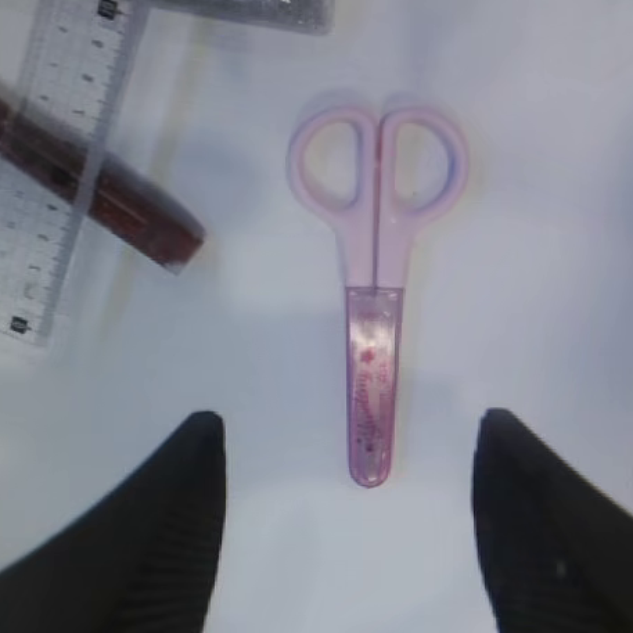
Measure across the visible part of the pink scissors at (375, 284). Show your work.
Real size ≈ 12.0 cm
Opposite edges: (372, 487), (378, 121)
Size in pixels = √((378 - 372)² + (487 - 121)²) = 366 px
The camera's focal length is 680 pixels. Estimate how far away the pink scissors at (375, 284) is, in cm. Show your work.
Distance = focal length × real size / size in pixels = 680 × 12.0 / 366 = 22.3 cm
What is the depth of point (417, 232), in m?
0.209
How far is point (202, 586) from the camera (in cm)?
10.5
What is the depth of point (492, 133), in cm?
20.2
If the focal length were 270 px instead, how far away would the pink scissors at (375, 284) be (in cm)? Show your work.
Distance = focal length × real size / size in pixels = 270 × 12.0 / 366 = 8.9 cm
